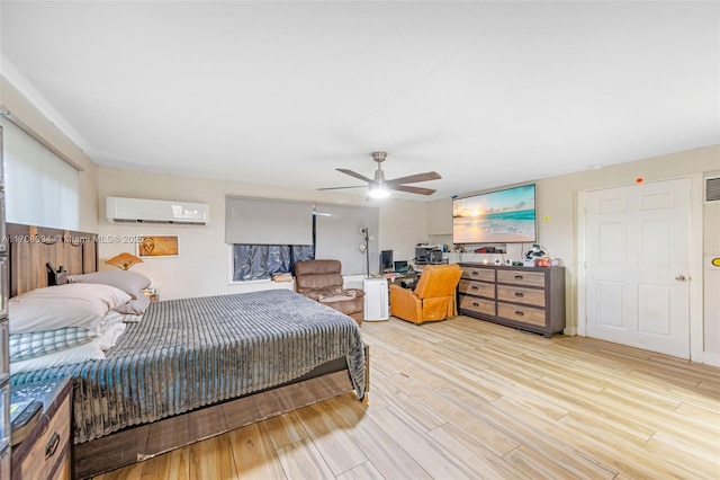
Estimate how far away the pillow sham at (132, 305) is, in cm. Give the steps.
Opposite edges: (115, 311), (149, 297)
Physical span ≈ 31.4 cm
Span in the image = √((149 - 115)² + (311 - 297)²) = 37 px
Focal length ≈ 280 px
Distance from the camera = focal length × physical span / span in the image = 280 × 31.4 / 37 = 237.6 cm
